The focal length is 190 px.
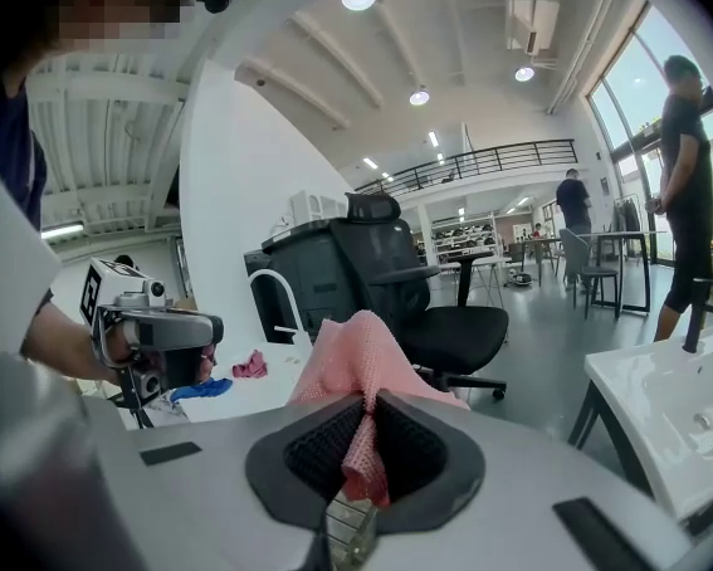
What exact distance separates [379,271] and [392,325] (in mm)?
349

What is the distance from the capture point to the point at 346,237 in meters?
0.848

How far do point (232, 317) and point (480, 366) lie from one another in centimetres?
104.4

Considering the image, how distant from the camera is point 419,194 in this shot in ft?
17.220

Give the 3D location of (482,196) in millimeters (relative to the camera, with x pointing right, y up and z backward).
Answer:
(3597, 2667, -4640)

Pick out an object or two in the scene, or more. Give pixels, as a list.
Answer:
- mesh cloth (356, 350)

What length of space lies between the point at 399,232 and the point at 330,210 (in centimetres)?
192.0

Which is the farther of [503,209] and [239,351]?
[503,209]

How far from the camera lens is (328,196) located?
114.97 inches

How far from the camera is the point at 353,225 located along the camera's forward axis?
0.891 m

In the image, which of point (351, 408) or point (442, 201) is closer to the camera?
point (351, 408)

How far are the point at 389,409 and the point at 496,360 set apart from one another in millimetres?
1339

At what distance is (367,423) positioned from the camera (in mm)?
91

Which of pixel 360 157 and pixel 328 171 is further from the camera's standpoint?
pixel 360 157

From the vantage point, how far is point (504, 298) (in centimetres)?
205.2

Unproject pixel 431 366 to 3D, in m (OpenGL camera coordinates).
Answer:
(0.238, -0.257, -0.542)

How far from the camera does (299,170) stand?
2.528 metres

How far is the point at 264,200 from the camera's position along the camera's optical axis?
196.8 centimetres
